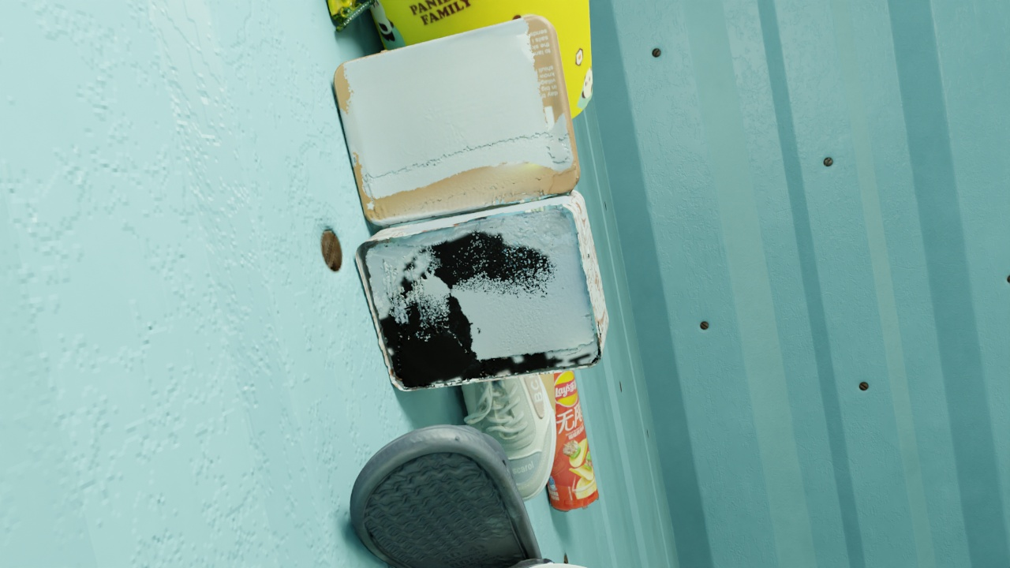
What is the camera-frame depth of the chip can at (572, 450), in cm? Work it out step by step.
Opposite edges: (554, 373), (581, 508)
True size across the view ≈ 18.8 cm
Size in the image = √((581 - 554)² + (508 - 373)²) = 138 px
Focal length ≈ 720 px
Distance from the camera = focal length × true size / size in the image = 720 × 18.8 / 138 = 98.1 cm
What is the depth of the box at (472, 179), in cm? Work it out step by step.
Opposite edges: (434, 39), (495, 380)
True size across the view ≈ 26.9 cm
Size in the image = √((495 - 434)² + (380 - 39)²) = 346 px
Distance from the camera = focal length × true size / size in the image = 720 × 26.9 / 346 = 56.0 cm
